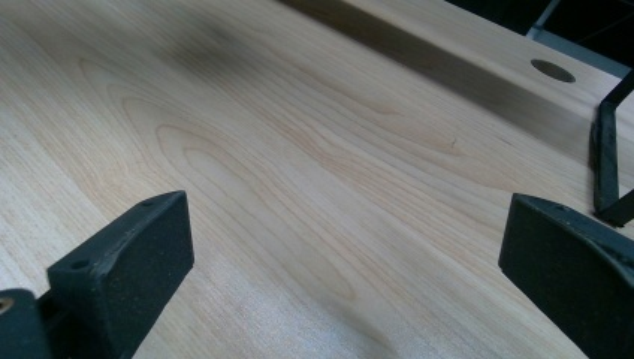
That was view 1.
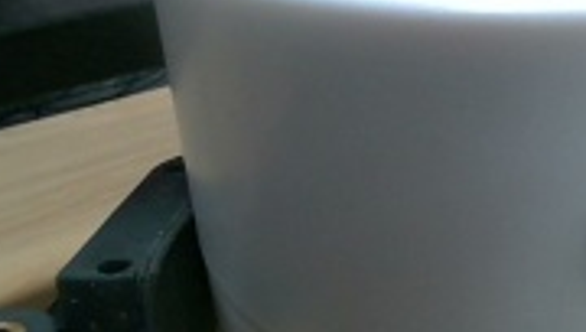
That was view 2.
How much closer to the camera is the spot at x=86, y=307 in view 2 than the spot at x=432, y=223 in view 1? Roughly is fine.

6 inches.

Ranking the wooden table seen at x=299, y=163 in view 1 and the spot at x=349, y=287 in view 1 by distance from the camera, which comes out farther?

The wooden table seen at x=299, y=163 in view 1.

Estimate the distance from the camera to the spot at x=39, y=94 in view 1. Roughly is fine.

Approx. 9 inches.

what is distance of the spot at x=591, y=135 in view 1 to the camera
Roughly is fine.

Approx. 14 inches.

